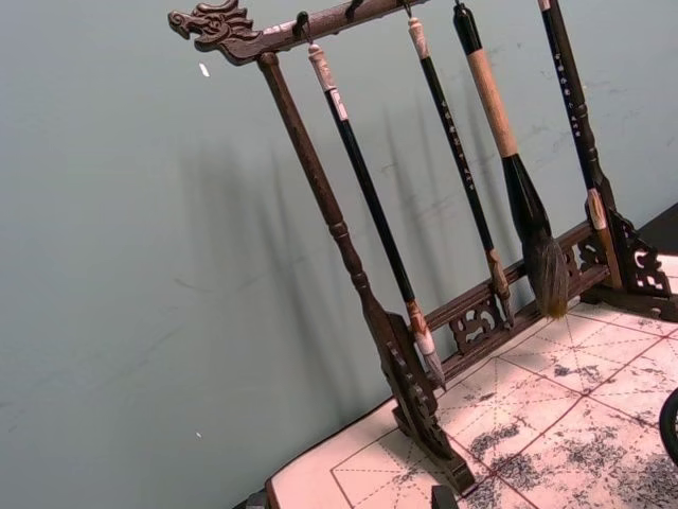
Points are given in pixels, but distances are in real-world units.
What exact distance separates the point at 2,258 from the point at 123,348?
123mm

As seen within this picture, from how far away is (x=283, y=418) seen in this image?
446mm

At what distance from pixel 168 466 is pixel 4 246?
0.820 feet

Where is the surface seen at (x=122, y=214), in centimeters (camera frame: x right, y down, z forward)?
(-19.6, -3.0, 37.3)

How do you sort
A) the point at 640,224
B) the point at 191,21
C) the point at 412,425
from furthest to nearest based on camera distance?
the point at 640,224 > the point at 412,425 > the point at 191,21

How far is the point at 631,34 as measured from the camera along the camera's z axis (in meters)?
0.536

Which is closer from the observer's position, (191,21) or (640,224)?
(191,21)

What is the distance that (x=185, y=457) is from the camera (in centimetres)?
41.1

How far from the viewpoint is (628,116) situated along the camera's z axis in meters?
0.550

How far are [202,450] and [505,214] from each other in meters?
0.429

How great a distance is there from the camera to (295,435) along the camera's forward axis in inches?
17.79

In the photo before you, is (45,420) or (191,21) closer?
(191,21)

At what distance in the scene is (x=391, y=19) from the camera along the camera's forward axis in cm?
43.6

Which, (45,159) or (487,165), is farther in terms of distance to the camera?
(487,165)

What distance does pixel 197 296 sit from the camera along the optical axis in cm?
40.2

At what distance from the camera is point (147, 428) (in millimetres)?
397

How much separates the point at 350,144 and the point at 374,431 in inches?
11.80

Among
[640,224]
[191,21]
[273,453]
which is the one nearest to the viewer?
[191,21]

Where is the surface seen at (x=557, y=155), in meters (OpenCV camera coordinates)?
(0.278, -0.119, 0.531)

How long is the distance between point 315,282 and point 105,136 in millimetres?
238

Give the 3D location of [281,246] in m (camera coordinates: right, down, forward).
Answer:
(-0.061, -0.002, 0.427)

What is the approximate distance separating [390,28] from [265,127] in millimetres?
171

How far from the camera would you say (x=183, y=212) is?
39.1 cm
